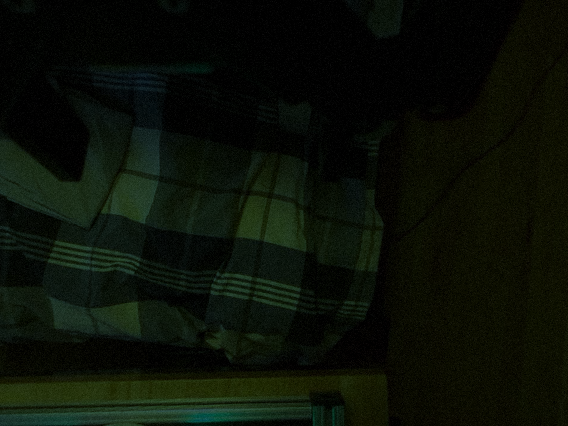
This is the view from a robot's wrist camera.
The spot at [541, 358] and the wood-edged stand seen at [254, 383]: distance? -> It's about 38.3 in.
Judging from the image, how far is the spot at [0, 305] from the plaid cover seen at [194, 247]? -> I get 12.7 in.
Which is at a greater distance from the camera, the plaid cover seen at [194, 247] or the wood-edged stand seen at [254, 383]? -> The plaid cover is further.
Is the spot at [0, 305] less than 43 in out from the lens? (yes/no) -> yes
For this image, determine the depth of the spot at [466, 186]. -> Roughly 47.4 in.
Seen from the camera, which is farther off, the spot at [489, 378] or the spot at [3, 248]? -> The spot at [489, 378] lies farther out.
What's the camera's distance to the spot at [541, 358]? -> I'd estimate 45.2 in.
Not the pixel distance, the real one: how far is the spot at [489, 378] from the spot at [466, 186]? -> I'd say 20.3 in.
